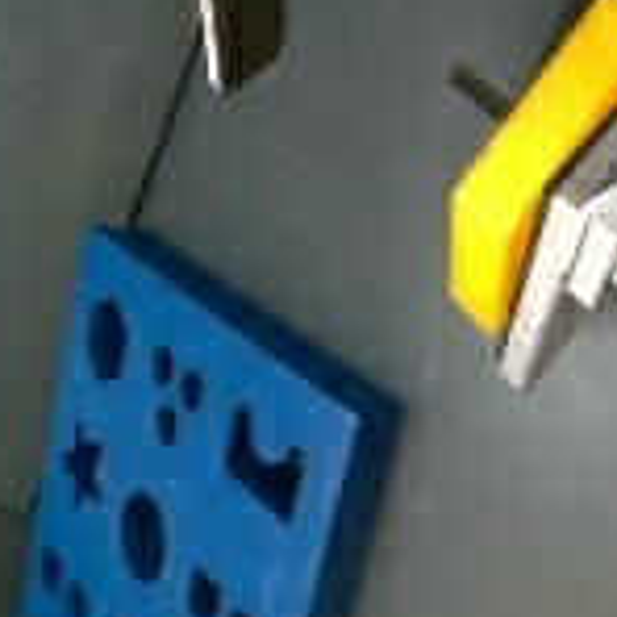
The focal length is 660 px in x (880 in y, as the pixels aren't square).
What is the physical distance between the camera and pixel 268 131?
1.347ft

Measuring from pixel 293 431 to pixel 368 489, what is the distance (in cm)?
4.8

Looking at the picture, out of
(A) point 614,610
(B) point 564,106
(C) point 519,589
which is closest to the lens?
(B) point 564,106

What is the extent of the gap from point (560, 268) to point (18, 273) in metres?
0.46

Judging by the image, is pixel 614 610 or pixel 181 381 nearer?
pixel 614 610

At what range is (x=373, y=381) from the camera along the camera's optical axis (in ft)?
1.20

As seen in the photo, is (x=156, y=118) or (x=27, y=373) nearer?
(x=156, y=118)

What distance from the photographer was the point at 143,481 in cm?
40.5

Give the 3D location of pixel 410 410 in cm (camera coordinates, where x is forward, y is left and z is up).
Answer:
(35.3, -5.6, -4.2)

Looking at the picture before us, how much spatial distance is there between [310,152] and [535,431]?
0.18 metres

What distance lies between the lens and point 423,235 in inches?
13.72

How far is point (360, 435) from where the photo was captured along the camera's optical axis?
32.1 centimetres

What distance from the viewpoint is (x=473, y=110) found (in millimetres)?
331

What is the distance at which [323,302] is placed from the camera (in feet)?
1.27

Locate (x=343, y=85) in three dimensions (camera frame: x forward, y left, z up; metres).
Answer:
(0.378, -0.021, 0.097)

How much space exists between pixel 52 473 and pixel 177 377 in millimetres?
139

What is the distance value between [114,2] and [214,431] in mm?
220

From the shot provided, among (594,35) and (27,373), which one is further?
(27,373)

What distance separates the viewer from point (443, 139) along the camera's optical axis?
1.119ft

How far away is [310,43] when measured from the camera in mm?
392

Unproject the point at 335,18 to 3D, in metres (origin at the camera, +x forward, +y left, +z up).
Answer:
(0.381, -0.016, 0.127)

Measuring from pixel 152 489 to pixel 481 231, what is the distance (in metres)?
0.28

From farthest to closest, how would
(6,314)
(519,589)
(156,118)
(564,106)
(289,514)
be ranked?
(6,314) > (156,118) > (289,514) > (519,589) > (564,106)
